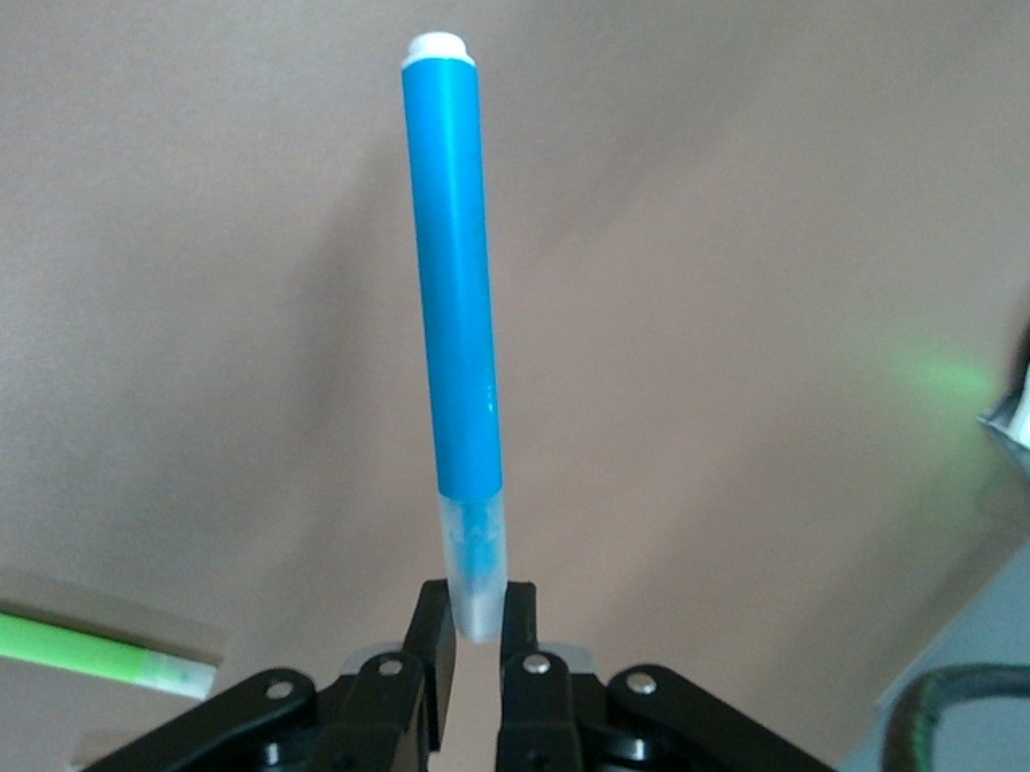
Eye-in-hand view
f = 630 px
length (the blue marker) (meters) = 0.132
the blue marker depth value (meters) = 0.115
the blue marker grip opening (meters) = 0.014
